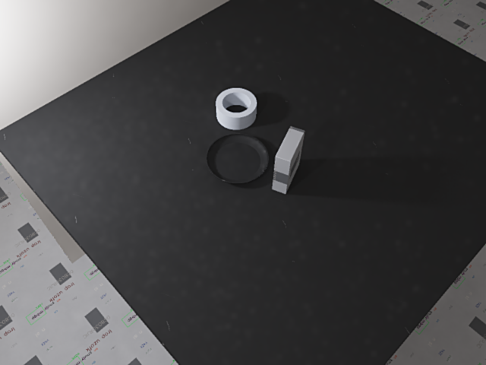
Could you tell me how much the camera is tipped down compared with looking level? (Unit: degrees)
56°
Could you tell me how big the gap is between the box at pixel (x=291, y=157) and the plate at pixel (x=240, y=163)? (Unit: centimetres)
3.3 centimetres
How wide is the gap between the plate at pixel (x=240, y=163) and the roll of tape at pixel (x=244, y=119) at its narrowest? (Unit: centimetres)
2.9 centimetres
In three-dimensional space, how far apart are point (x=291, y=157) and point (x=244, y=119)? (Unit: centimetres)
24.3 centimetres
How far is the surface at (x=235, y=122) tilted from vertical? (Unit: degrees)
0°
